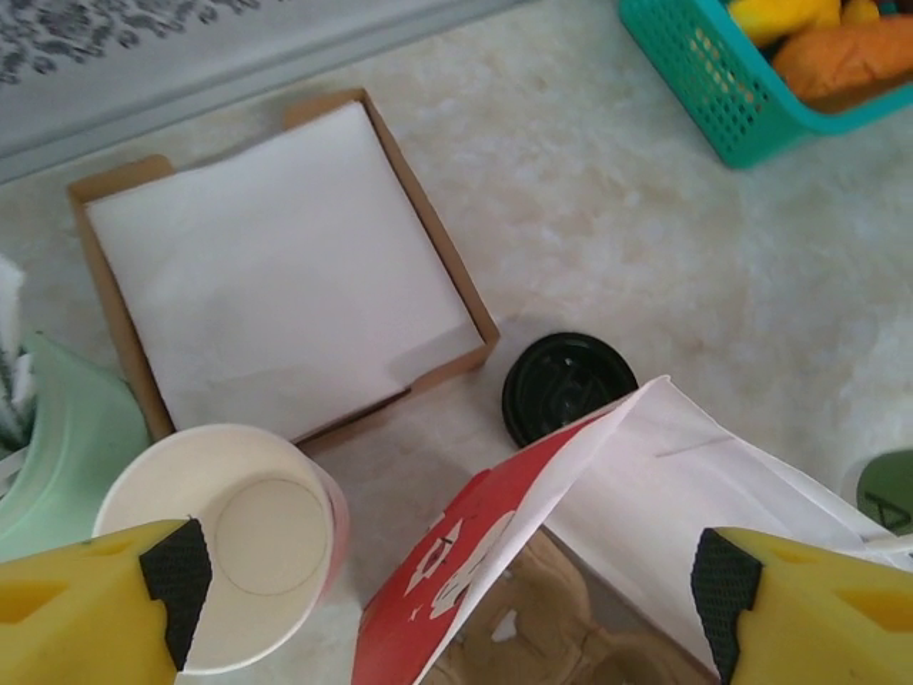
If only the right half of the picture were blacked out, would the mint-green cup be mostly blacked out too? Answer: no
Say someone nudges the mint-green cup straight toward the middle of the picture. Would it slide right or left? Answer: right
First claim: the loose black lid is nearer the camera than the mint-green cup. Second claim: the mint-green cup is nearer the camera than the loose black lid. Which is true, the second claim or the first claim? Answer: the second claim
Is it true that the mint-green cup is closer to the camera than the loose black lid? Answer: yes
